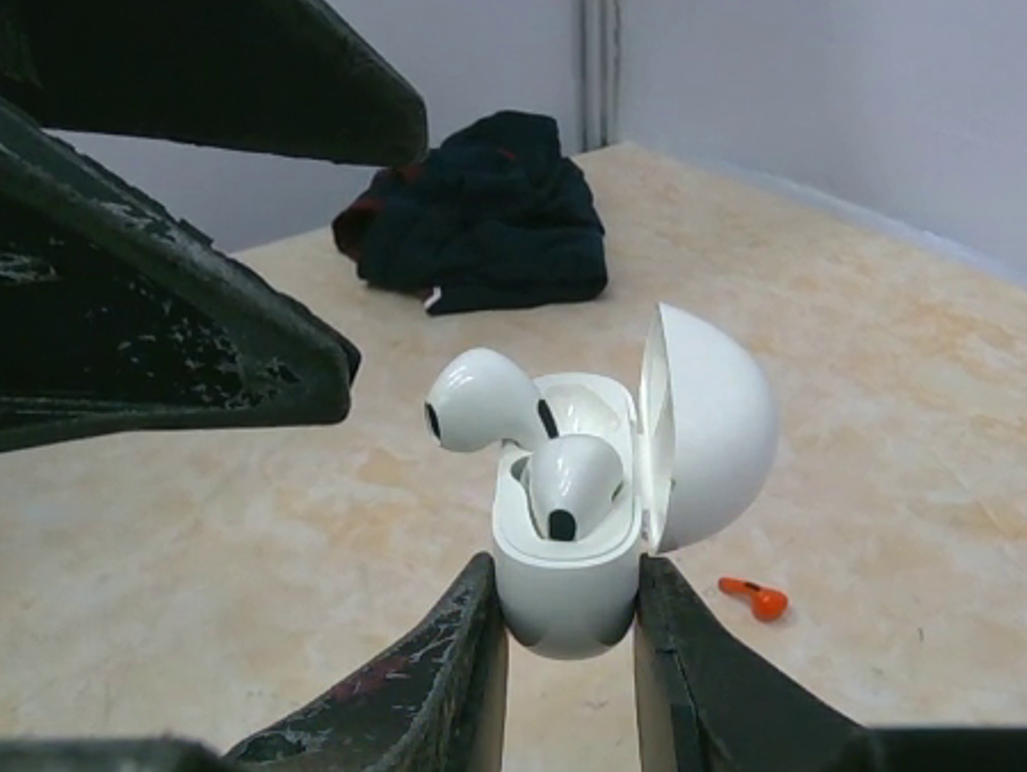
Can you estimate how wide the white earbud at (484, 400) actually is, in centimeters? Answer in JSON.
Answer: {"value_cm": 1.7}
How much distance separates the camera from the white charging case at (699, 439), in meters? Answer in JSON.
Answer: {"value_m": 0.112}
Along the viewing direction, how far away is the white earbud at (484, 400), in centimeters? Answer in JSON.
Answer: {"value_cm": 12.7}
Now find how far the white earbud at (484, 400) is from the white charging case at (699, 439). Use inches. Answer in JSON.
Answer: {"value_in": 1.3}
